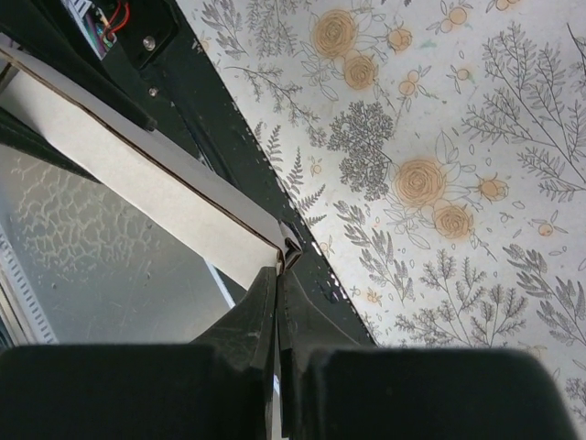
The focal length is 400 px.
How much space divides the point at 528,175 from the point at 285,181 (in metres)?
0.203

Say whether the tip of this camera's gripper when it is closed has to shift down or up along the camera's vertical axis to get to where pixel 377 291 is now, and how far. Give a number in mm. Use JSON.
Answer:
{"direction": "down", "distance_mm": 46}

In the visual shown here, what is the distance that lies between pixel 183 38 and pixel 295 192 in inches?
7.95

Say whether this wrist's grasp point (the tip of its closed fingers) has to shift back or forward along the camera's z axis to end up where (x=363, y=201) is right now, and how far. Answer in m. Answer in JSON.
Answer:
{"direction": "forward", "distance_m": 0.207}

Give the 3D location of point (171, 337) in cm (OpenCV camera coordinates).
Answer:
(-15.1, 14.7, 48.6)

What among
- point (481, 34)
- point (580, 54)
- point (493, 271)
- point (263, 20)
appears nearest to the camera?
point (580, 54)

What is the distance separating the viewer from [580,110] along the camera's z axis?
0.920 feet

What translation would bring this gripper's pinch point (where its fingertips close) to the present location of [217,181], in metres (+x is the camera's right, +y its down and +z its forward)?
(-0.026, -0.036, 0.014)

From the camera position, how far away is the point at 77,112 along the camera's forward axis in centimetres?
14.5

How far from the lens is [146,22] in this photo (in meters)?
0.419

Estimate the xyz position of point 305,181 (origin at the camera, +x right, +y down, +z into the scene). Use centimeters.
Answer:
(1.1, -3.6, 37.7)

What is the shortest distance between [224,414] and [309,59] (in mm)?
359

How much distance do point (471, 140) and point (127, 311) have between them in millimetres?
449

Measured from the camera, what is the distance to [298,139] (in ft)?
1.225

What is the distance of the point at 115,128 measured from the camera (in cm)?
14.6

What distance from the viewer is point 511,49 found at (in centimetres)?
29.2

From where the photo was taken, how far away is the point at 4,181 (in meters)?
0.592

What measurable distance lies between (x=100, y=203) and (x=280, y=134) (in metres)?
0.274

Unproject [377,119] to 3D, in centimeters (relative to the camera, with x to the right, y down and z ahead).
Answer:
(7.2, -8.5, 34.0)

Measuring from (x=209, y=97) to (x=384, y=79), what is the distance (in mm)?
180

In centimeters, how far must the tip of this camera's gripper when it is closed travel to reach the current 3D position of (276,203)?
24.8

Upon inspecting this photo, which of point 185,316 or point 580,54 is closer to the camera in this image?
point 580,54

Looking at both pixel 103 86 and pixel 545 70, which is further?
pixel 545 70

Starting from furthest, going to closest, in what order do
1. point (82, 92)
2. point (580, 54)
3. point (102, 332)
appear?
point (102, 332) > point (580, 54) > point (82, 92)

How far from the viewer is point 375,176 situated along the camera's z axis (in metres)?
0.348

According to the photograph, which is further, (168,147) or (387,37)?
(387,37)

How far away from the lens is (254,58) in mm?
380
